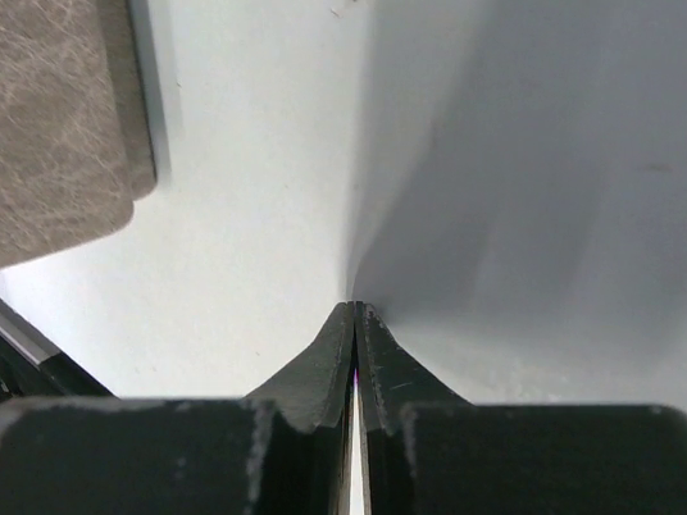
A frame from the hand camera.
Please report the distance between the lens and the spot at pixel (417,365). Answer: 0.095 m
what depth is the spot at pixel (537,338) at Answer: 0.122 m
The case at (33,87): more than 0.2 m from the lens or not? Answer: No
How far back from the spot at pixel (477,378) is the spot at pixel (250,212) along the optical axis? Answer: 0.031 m
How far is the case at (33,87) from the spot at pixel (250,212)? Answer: 0.069 m
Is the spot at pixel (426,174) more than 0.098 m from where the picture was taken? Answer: Yes
